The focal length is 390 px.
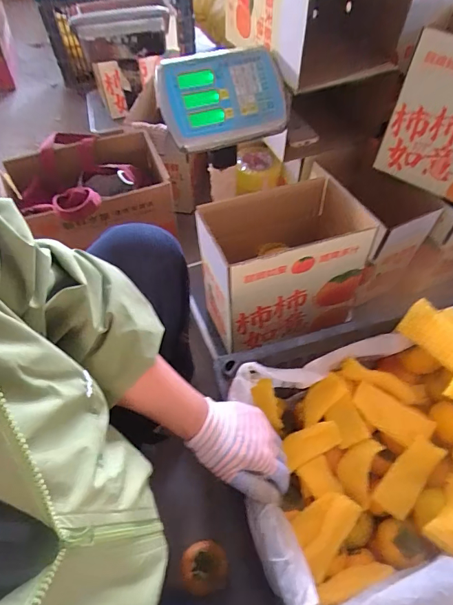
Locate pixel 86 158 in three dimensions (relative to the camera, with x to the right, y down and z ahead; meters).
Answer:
(-0.321, -0.328, 0.909)

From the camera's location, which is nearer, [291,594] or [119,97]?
[291,594]

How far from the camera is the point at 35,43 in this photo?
4.710 ft

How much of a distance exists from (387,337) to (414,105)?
48.5cm

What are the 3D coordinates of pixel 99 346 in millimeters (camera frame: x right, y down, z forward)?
(-122, 43, 374)

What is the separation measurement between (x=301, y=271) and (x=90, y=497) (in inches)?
19.37

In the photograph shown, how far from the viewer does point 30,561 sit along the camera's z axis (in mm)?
201

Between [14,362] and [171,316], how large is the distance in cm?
30.7

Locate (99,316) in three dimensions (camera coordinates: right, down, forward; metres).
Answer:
(-0.121, 0.014, 0.373)

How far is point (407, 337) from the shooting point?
23.62 inches

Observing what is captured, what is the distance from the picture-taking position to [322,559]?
1.707 feet

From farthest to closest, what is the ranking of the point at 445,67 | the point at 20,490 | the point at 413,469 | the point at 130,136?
the point at 130,136, the point at 445,67, the point at 413,469, the point at 20,490

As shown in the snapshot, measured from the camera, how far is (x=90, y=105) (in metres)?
1.337

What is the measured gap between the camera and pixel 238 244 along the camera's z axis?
0.747m

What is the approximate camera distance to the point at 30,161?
0.918m

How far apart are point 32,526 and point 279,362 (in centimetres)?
41.8

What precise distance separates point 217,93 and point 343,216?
31.8 cm

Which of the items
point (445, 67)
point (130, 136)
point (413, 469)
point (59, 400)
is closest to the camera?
point (59, 400)

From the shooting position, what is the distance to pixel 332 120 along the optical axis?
0.970 metres

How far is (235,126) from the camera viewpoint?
0.762 metres

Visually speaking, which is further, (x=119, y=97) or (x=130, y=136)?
(x=119, y=97)

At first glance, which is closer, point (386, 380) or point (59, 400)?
point (59, 400)

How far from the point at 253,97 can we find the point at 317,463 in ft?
2.151
